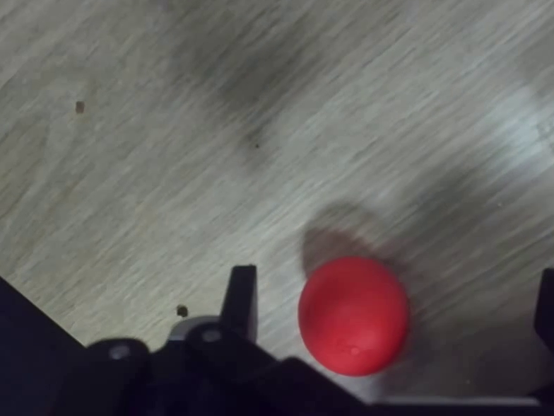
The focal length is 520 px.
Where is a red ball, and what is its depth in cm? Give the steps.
Pixel: (353, 315)
Opposite edges: (353, 256), (353, 376)
Span in pixels = 376 - 256 = 120 px
Actual span ≈ 4.1 cm
Distance = focal length × actual span / span in pixels = 520 × 4.1 / 120 = 17.8 cm
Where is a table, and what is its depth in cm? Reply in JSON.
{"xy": [135, 178], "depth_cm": 19.4}
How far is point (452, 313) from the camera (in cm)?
20.6
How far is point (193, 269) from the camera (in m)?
0.207
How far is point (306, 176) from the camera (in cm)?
18.9
